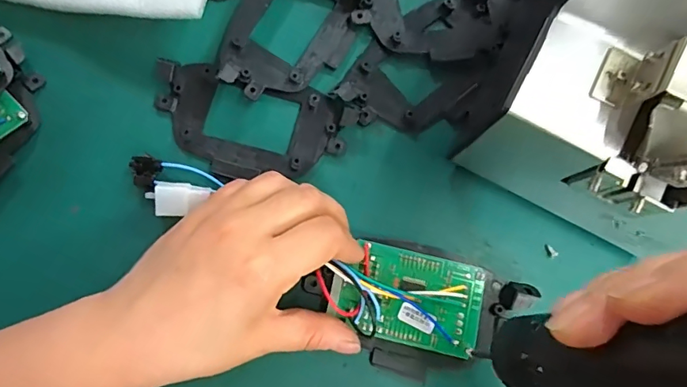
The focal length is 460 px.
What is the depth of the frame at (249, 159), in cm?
27.5
